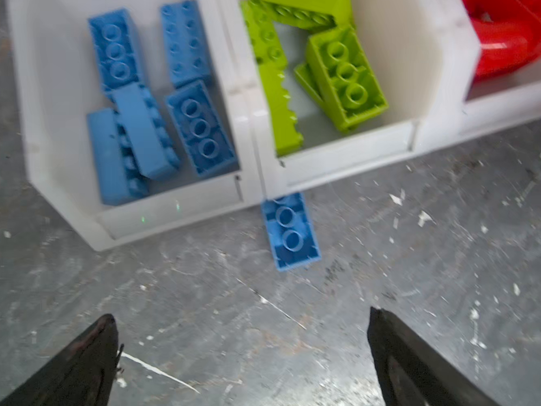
If an object sitting exactly at the photo's centre swapped places with the green bin at (402,52), which way would the green bin at (402,52) move, left or right?
left
To slip past the blue bin at (51,72) without contact, should the gripper travel along the left or right part of the frame?
right
